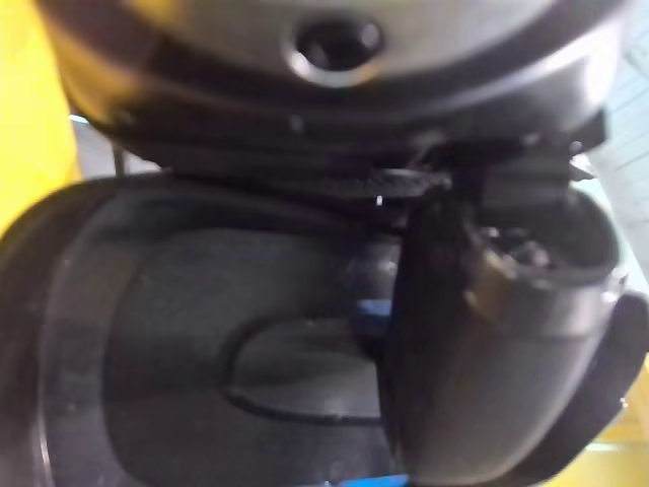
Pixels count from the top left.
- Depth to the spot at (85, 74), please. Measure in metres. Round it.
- ~0.05 m
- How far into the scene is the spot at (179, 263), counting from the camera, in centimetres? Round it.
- ~8 cm
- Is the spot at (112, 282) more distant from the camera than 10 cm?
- no
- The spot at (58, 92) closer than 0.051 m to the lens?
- no
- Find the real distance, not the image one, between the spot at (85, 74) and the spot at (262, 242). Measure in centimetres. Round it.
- ~5 cm
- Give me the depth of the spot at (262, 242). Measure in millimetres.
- ~85 mm
